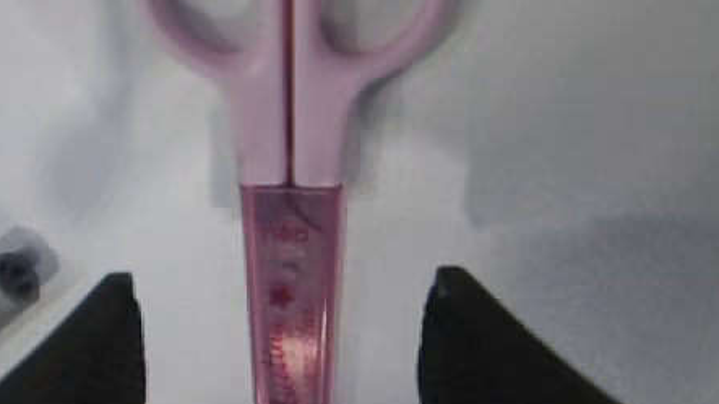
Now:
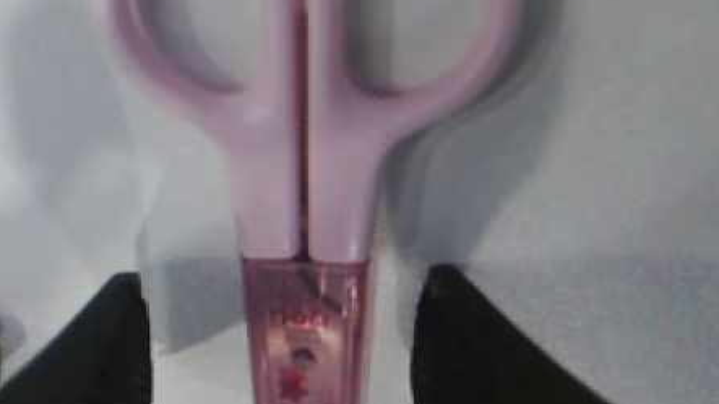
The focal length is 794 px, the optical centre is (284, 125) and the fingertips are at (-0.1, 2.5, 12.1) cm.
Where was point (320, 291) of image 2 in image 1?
[302, 211]
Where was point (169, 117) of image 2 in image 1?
[182, 75]
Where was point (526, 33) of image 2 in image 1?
[454, 5]
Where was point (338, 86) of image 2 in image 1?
[316, 47]
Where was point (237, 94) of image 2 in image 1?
[237, 54]
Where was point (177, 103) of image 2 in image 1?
[191, 61]
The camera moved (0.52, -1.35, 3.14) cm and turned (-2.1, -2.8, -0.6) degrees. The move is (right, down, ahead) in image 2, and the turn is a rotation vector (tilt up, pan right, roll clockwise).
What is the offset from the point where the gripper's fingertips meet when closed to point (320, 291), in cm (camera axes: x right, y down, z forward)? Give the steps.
In image 1: (302, 211)
Lens distortion: small
Corrected for the turn = (302, 211) rotated by (2.1, 2.8, 0.6) degrees = (340, 182)
Shift in y = 182 - 291 = -109 px
Pixels from centre = 182 - 125 = 57 px
Depth = (focal length · move down - pixels from centre · move ahead) / shift = (794 · (-1.35) - 57 · 3.14) / (-109) = (-1071.9 - 178.98) / (-109) = -1250.88 / (-109) = 11.5 cm
Right of the camera = (x - centre x) · depth / focal length = (320 - 284) · 11.5 / 794 = 0.5 cm
Down from the camera = (y - centre y) · depth / focal length = (291 - 125) · 11.5 / 794 = 2.4 cm
From the fingertips = (right, down, depth) - fingertips = (0.5, 2.4, 11.5) - (-0.1, 2.5, 12.1) = (0.6, -0.1, -0.6) cm
Between the fingers? yes
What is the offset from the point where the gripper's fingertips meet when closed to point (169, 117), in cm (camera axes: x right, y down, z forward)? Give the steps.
In image 1: (182, 75)
Lens distortion: small
Corrected for the turn = (182, 75) rotated by (2.1, 2.8, 0.6) degrees = (222, 45)
Shift in y = 45 - 117 = -72 px
Pixels from centre = 45 - 125 = -80 px
Depth = (focal length · move down - pixels from centre · move ahead) / shift = (794 · (-1.35) - (-80) · 3.14) / (-72) = (-1071.9 - (-251.2)) / (-72) = -820.7 / (-72) = 11.4 cm
Right of the camera = (x - centre x) · depth / focal length = (169 - 284) · 11.4 / 794 = -1.7 cm
Down from the camera = (y - centre y) · depth / focal length = (117 - 125) · 11.4 / 794 = -0.1 cm
From the fingertips = (right, down, depth) - fingertips = (-1.7, -0.1, 11.4) - (-0.1, 2.5, 12.1) = (-1.6, -2.6, -0.7) cm
Between the fingers? no
